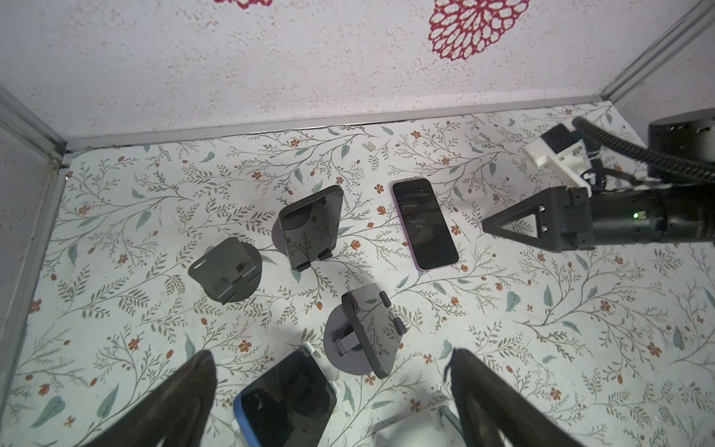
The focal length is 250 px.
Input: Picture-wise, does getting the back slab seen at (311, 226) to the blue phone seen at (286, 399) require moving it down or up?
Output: Down.
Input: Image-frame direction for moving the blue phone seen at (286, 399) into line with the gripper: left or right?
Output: Right.
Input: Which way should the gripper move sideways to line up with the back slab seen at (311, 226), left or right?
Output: Left.
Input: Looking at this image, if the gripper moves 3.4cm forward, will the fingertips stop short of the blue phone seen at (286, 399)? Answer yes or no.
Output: Yes.
